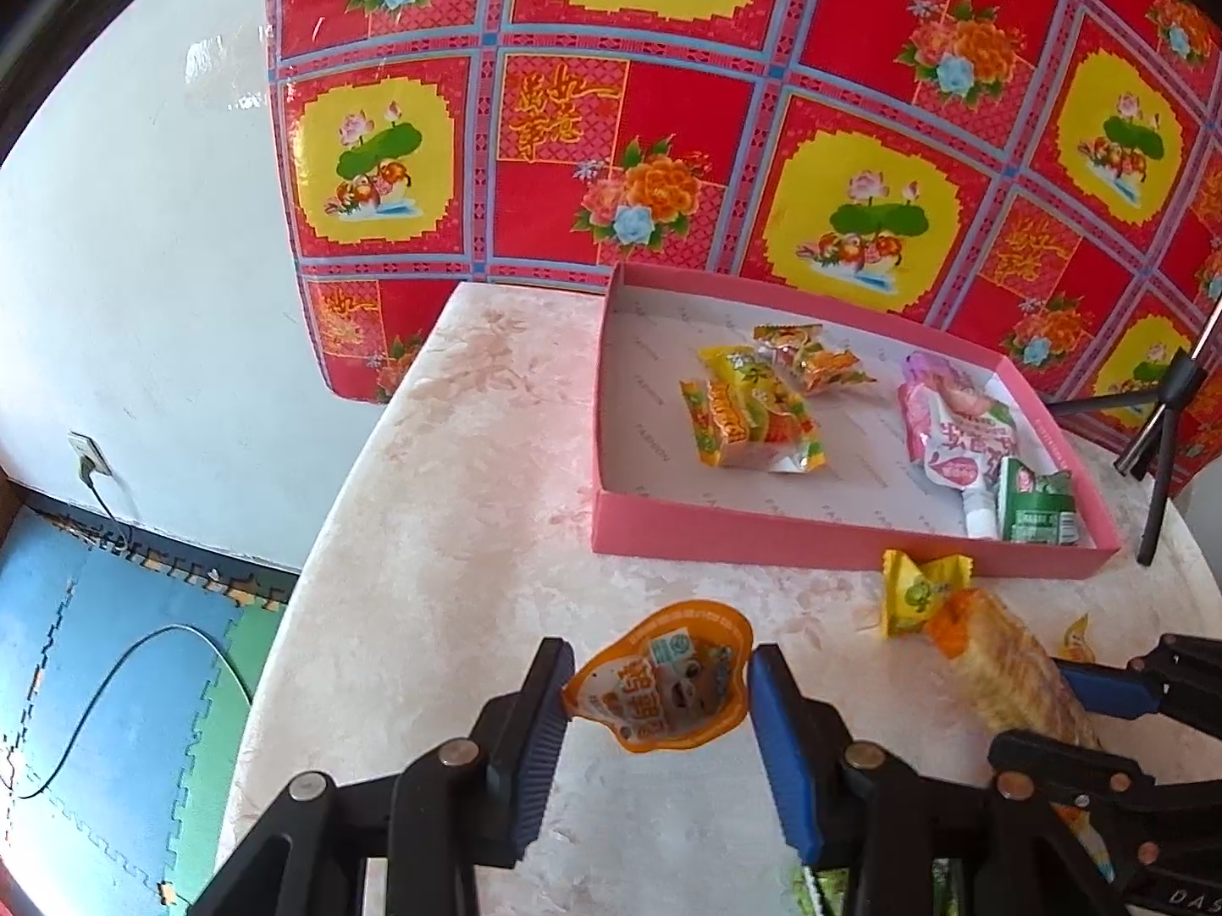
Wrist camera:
Of the pale table at pixel (x=473, y=536) and the red patterned cloth at pixel (x=761, y=112), which one is farther from the camera?
Answer: The red patterned cloth
Kindly provide the distance between the pink-white pouch at pixel (x=957, y=431) and the pink tray at pixel (x=829, y=531).
Answer: About 110 millimetres
depth of the orange snack pouch at pixel (x=657, y=676)
Answer: About 104 millimetres
what depth is the green packet at pixel (x=1038, y=505) at
Answer: About 195 millimetres
For a two-finger grasp, how wide is the orange snack pouch at pixel (x=657, y=676)?
Answer: About 38 millimetres
Which is farther away in this picture, the pink-white pouch at pixel (x=957, y=431) or the pink tray at pixel (x=829, y=531)?
Answer: The pink-white pouch
